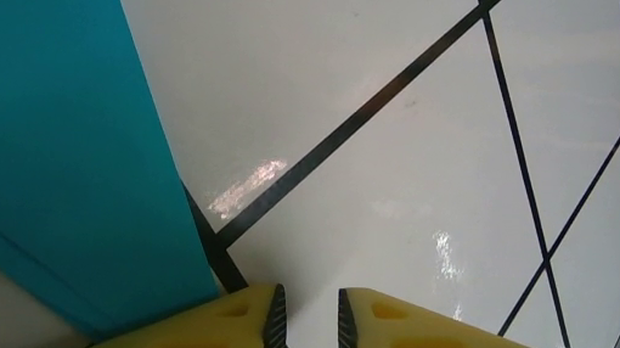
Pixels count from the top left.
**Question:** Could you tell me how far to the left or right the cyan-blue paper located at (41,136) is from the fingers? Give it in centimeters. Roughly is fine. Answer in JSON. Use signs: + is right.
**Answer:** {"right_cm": -4}

